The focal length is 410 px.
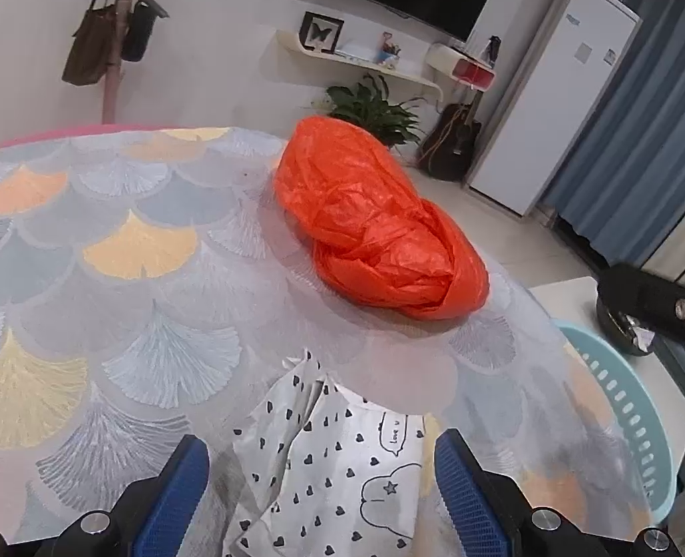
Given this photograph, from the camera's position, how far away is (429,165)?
8.138 feet

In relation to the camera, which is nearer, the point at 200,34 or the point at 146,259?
the point at 146,259

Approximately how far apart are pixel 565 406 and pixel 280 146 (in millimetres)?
271

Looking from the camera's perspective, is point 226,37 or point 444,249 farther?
point 226,37

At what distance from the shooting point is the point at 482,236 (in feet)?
7.16

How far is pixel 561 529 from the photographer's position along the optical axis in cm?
6.3

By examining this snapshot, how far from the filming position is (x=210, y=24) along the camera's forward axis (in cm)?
131.9

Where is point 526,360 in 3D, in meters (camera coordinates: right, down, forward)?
(0.112, 0.047, 0.227)

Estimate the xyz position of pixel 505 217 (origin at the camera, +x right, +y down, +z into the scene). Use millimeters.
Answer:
(1075, -426, 2549)

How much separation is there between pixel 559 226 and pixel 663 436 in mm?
2743

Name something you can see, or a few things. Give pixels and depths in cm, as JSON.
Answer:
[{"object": "round table", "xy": [10, 309], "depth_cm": 13.2}, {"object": "heart-print wrapper", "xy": [333, 496], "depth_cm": 12.5}]

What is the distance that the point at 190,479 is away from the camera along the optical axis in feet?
0.30

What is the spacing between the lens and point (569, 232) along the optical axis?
271.8cm

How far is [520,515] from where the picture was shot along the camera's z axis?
0.232 feet

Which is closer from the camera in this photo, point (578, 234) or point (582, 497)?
point (582, 497)

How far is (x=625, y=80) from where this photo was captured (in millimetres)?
2033

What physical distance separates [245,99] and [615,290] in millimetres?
1798

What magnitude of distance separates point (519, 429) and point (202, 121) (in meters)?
1.76
